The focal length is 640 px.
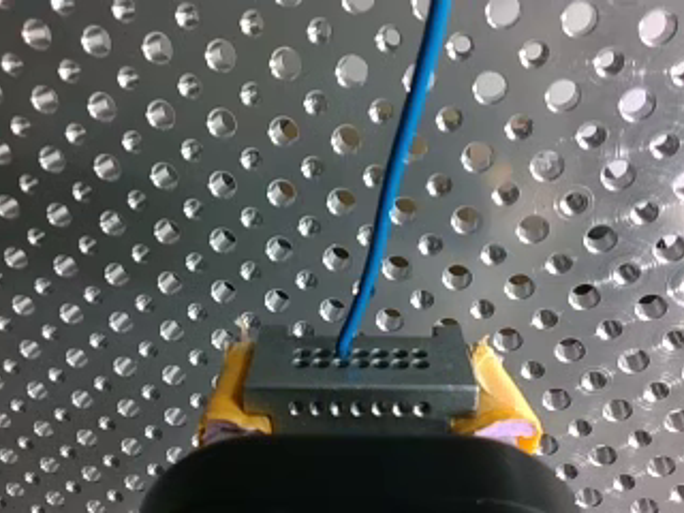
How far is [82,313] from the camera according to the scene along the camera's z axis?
0.246 m

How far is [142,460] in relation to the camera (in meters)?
0.271

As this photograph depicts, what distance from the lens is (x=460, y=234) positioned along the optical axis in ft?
0.665

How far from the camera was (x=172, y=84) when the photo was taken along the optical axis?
202mm

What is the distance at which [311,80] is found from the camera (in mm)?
193

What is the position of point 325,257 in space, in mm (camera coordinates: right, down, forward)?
(-5, 0, 217)

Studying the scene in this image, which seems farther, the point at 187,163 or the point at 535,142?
the point at 187,163

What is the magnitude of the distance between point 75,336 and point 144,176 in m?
0.077

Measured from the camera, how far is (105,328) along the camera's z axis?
246 mm

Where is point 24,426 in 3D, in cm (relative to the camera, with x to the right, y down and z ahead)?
(-13.6, 7.3, 27.7)

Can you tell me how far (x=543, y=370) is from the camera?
0.712 feet

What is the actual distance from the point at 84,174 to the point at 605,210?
16.9cm

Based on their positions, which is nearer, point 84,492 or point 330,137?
point 330,137

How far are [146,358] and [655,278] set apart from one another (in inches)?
7.15

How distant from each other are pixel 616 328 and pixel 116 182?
172mm

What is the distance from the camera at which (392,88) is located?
0.621ft

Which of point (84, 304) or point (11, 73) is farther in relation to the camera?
point (84, 304)
